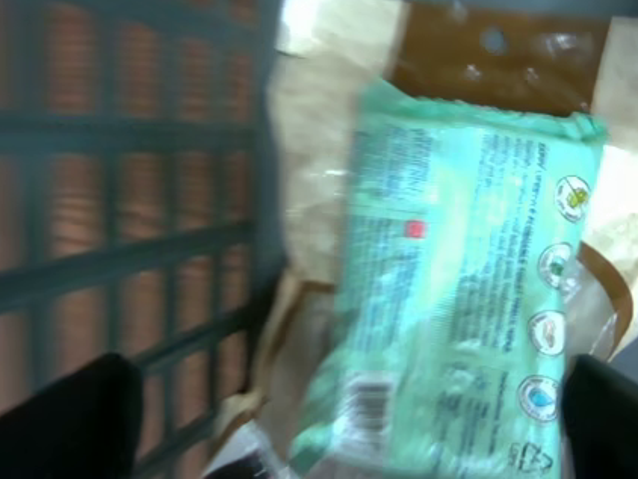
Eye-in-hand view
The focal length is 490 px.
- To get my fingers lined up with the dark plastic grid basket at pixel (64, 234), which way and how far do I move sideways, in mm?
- 70 mm to the left, roughly.
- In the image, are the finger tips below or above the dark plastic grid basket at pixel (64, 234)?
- The finger tips appear below the dark plastic grid basket at pixel (64, 234) in the image.
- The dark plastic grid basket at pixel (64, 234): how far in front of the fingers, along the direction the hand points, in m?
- Roughly 0.040 m.
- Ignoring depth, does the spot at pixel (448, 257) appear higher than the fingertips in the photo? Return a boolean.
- True.
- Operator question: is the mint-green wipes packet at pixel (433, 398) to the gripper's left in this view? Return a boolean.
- false
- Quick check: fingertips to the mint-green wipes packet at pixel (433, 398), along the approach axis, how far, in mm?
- 34 mm or so.
